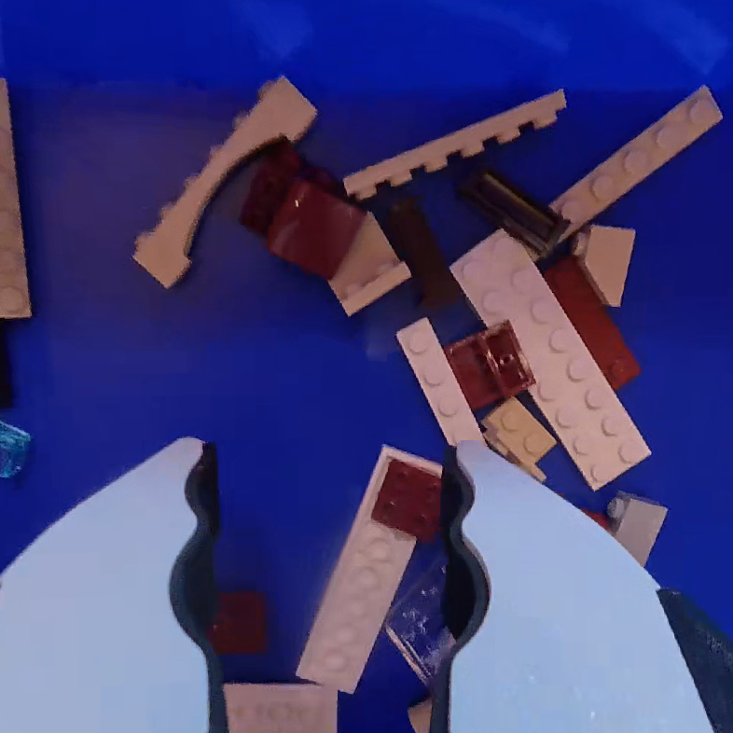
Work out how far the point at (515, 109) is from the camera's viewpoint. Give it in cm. 16.8 cm
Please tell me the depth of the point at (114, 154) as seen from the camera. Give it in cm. 17.1 cm
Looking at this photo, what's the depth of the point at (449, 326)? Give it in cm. 18.1 cm
